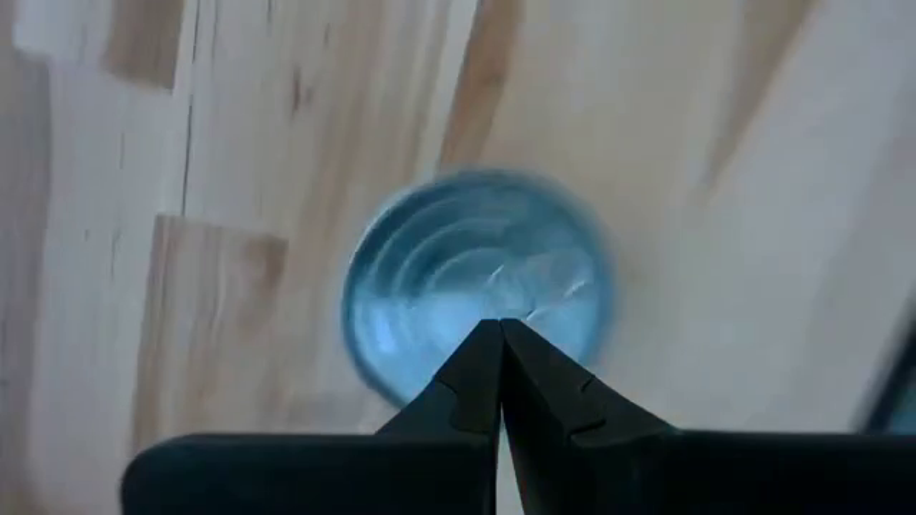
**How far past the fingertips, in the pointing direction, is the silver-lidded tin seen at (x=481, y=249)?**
0.07 meters

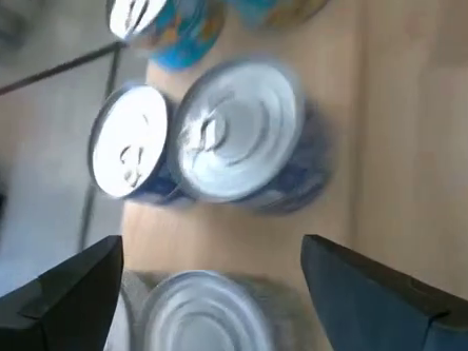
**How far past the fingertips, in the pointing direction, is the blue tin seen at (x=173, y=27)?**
0.19 meters

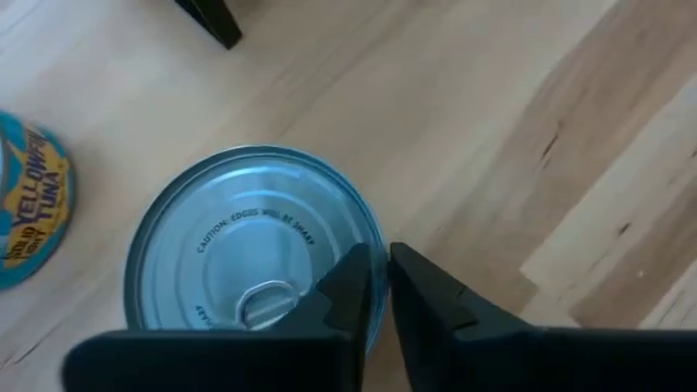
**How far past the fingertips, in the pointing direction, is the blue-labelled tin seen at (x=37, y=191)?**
0.03 meters

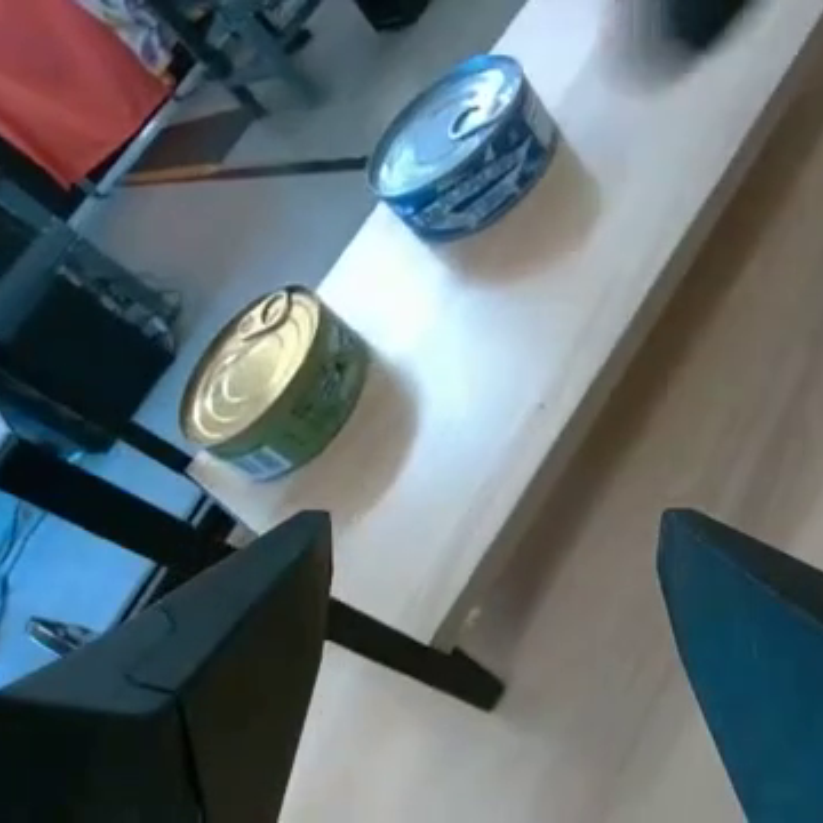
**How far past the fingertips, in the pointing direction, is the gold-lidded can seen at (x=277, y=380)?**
0.20 meters

